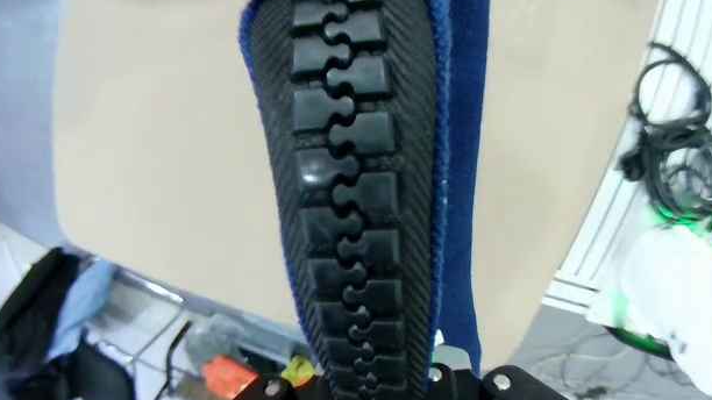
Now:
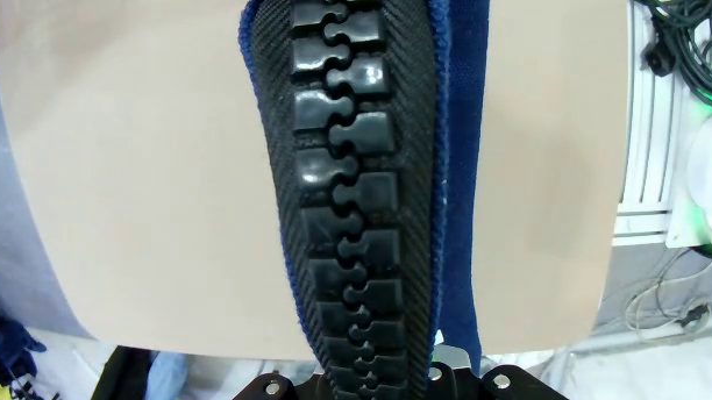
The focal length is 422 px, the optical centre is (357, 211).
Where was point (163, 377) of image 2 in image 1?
[84, 294]
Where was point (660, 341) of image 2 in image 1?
out of view
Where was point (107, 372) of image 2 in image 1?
[33, 273]
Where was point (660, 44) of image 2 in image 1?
[637, 156]
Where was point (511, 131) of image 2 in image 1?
[496, 186]
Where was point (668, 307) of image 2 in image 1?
[570, 379]
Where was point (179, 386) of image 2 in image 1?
[96, 308]
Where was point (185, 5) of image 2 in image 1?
out of view
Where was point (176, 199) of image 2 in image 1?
[204, 143]
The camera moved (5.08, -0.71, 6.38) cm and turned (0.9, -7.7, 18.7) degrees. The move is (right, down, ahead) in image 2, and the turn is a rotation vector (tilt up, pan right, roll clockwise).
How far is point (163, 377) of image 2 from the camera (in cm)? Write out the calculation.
Same point in image 1: (84, 294)
Lens distortion: too large to triangulate
Depth by eye ~ 152.6 cm
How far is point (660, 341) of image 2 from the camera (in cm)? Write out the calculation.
Same point in image 1: out of view, so can't triangulate
Depth by eye ~ 136.2 cm
